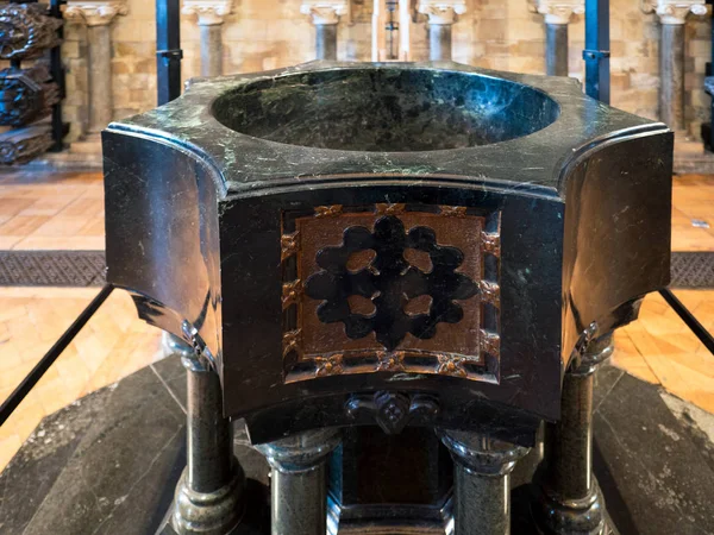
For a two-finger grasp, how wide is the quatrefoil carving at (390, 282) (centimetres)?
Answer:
~28cm
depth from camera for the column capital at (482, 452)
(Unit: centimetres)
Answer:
~195cm
